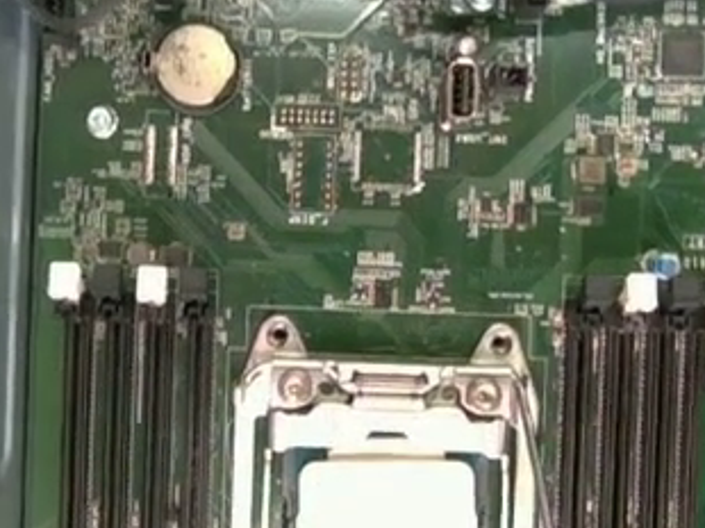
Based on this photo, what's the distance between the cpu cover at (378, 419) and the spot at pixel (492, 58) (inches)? Somewhere around 3.7 in.
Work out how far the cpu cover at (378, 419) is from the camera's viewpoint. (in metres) Roughly 0.221 m from the viewpoint.
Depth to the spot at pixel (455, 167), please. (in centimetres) It's about 22.8 cm away.
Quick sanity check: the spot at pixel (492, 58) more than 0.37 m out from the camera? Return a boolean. False
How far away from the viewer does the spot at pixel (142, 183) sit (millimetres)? Roughly 226 mm.
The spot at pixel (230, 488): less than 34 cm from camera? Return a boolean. True
